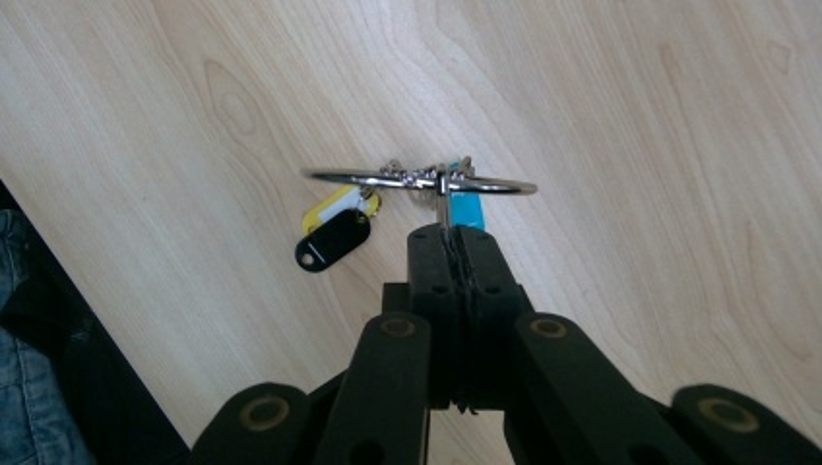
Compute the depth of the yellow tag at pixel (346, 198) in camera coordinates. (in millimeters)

Approximately 235 mm.

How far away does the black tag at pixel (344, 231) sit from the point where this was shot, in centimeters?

Depth: 23.4 cm.

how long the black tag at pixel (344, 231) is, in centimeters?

close to 4.6 cm

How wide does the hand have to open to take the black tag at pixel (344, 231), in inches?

0.8 in

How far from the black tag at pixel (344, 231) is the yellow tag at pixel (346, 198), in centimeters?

My estimate is 1.8 cm.

